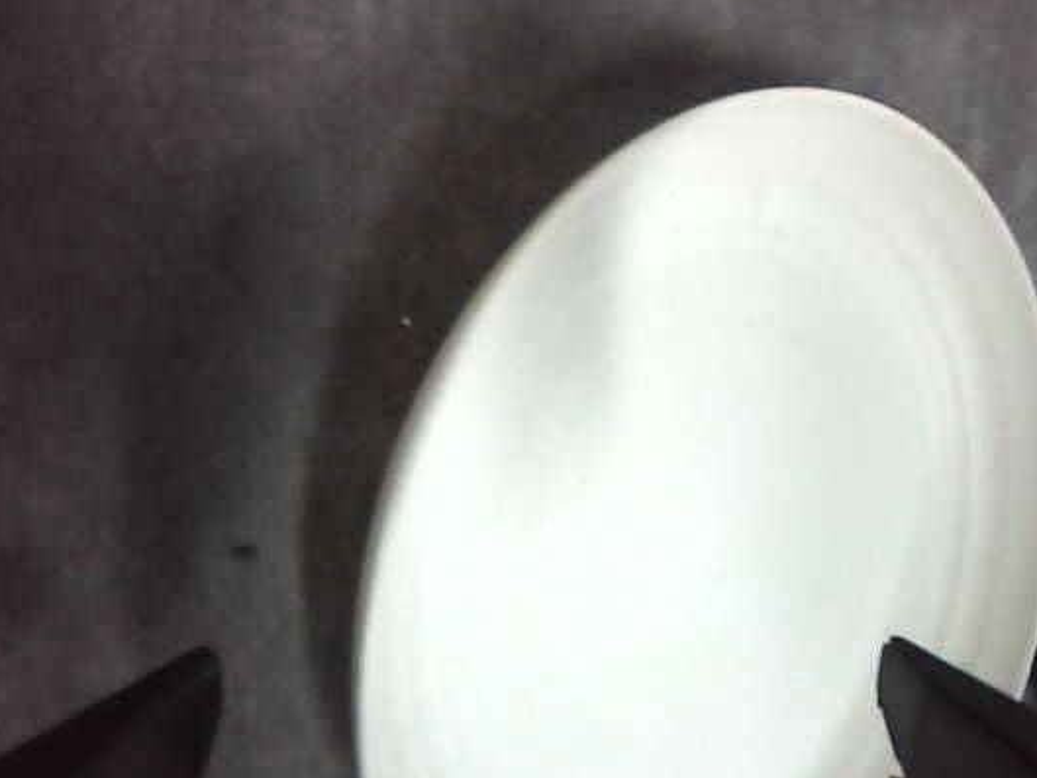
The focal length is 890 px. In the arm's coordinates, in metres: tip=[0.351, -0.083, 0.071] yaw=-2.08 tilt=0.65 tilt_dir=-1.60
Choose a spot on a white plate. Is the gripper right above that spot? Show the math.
White plate: pixel (732, 432)
Spot straight below the gripper: (425, 605)
Gap right in the image: about 0.081 m
Gap up in the image: about 0.028 m
Image right, in the arm's axes = (cos(yaw), sin(yaw)) = (cos(-2.08), sin(-2.08)) = (-0.487, -0.873)
Image up, in the arm's axes = (-sin(yaw), cos(yaw)) = (0.873, -0.487)
Move = gap right * image right + gap up * image up = 0.081 * (-0.487, -0.873) + 0.028 * (0.873, -0.487) = (-0.015, -0.084) m
New position = tip + move = (0.351, -0.083) + (-0.015, -0.084) = (0.336, -0.167) m
Length of the move = sqrt((-0.015)^2 + (-0.084)^2) = 0.085 m
Lined up (within 0.02 m)? 0.085 >= 0.02, so no
